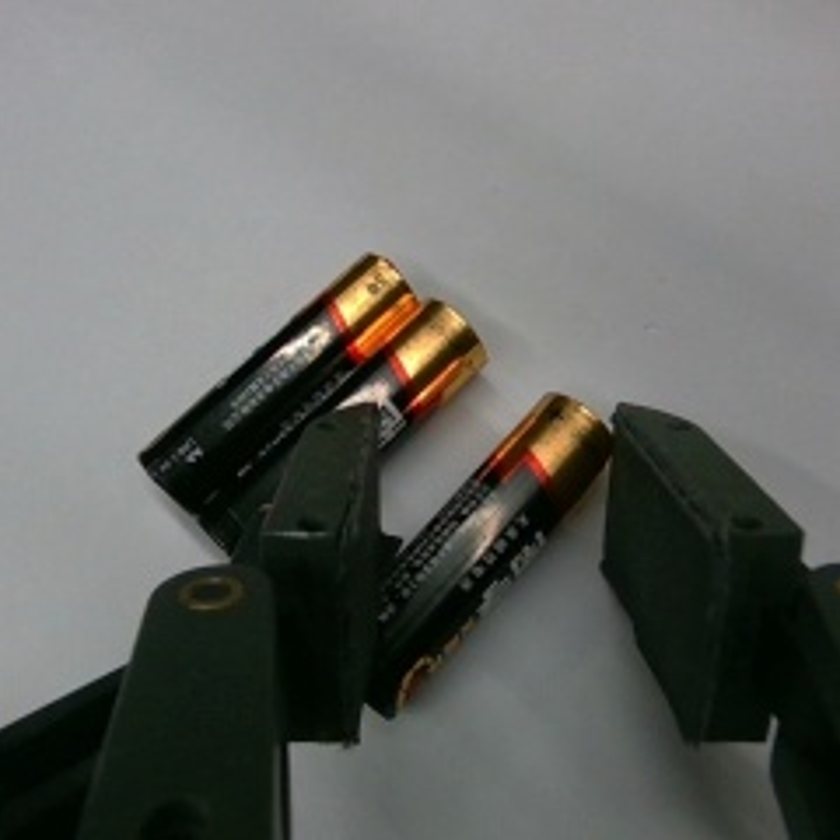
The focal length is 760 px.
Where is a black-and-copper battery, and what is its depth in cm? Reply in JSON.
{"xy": [481, 537], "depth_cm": 10.7}
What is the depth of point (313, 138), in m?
0.15
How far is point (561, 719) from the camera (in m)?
0.10
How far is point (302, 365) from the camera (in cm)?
11.6
